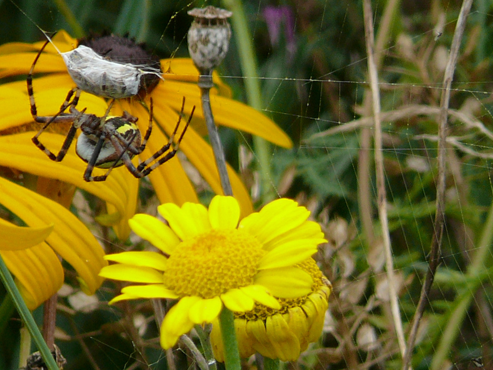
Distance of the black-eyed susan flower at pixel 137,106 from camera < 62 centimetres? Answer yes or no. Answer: Yes.
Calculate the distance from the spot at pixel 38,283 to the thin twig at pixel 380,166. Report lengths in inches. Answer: 2.9 inches.
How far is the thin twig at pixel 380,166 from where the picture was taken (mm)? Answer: 239 millimetres.
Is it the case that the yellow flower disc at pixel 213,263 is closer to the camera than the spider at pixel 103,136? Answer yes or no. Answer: Yes.
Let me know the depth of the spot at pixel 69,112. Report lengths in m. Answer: 0.245 metres.
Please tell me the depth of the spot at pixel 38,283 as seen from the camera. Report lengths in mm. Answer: 217 millimetres.
